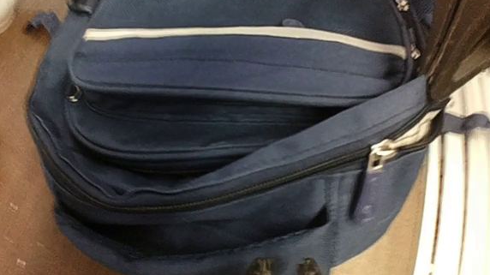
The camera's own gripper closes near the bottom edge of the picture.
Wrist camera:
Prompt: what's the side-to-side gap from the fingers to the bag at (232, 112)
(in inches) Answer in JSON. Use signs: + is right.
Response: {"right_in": -1.1}

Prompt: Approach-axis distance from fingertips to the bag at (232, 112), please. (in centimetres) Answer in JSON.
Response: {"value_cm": 7.7}

